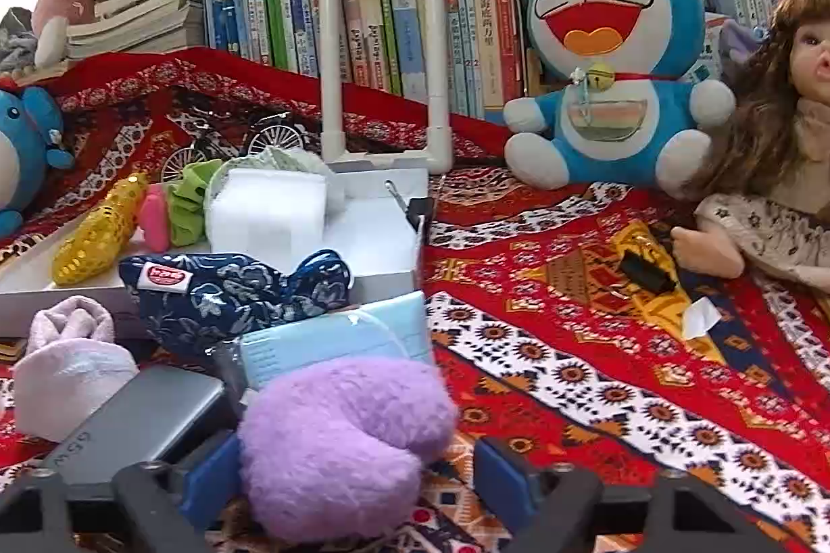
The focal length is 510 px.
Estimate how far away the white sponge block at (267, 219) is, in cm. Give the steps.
Actual size ≈ 6.8 cm
Edge pixels: (206, 214), (323, 225)
Size in pixels = √((323 − 206)² + (225 − 214)²) = 118 px
Distance = focal length × actual size ÷ size in pixels = 510 × 6.8 ÷ 118 = 29.4 cm
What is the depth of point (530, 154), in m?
0.409
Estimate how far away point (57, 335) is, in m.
0.195
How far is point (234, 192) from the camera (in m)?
0.280
